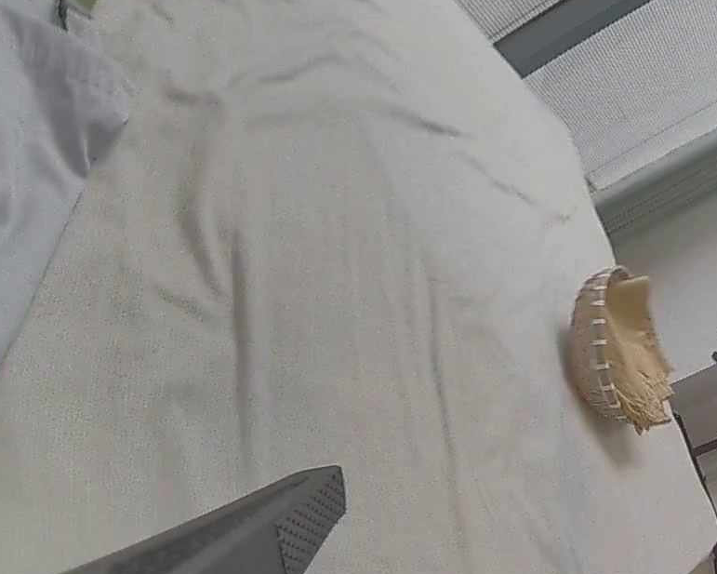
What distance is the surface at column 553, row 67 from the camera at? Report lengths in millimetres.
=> 1425
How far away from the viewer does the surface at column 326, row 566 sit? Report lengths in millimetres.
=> 314
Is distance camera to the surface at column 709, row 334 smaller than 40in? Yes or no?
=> No
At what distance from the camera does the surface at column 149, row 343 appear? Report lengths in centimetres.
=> 30.6
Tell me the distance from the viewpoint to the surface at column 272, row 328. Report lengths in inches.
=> 14.8
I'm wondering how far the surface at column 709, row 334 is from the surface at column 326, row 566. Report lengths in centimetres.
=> 202.9
